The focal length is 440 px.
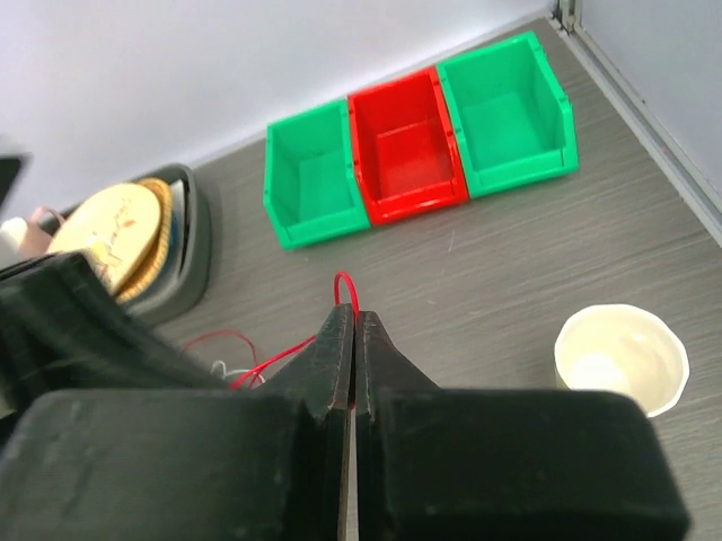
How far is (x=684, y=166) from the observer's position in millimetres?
471

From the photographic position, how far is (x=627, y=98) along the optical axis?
0.570m

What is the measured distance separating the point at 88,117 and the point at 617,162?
2.458 feet

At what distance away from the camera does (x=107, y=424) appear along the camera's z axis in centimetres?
3.3

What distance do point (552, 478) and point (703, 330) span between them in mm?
468

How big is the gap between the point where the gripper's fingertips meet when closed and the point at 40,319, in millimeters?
121

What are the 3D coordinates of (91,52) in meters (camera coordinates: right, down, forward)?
(-0.374, -0.300, 0.603)

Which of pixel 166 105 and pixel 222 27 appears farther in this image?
pixel 166 105

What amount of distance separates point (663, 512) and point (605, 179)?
0.540 m

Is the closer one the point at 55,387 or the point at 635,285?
the point at 55,387

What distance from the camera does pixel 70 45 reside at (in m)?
0.591

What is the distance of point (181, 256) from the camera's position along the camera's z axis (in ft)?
2.005

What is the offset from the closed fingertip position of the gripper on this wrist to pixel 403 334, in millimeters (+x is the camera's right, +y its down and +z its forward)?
(48, 53, 340)

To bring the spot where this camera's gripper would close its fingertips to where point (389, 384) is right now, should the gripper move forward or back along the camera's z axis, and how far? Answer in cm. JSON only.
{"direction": "back", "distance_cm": 6.6}

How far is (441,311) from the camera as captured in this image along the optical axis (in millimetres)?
487

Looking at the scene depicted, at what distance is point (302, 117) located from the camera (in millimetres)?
598

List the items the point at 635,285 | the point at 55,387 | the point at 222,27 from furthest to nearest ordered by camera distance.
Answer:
1. the point at 222,27
2. the point at 635,285
3. the point at 55,387

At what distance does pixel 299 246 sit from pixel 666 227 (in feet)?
1.335

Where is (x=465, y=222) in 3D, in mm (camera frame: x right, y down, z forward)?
(123, -56, 528)

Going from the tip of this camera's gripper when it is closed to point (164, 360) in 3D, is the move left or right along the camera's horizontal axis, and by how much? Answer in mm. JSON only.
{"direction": "left", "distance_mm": 86}

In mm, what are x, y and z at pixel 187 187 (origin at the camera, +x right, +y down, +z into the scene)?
(-268, -126, 674)

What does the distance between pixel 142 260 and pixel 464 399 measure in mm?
610

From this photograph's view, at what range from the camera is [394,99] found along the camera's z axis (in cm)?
58.4

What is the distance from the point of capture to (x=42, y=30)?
57.0 centimetres

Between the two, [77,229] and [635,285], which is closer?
[635,285]

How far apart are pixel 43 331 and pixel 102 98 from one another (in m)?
0.628

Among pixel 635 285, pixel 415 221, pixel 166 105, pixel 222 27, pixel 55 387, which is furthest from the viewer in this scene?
pixel 166 105
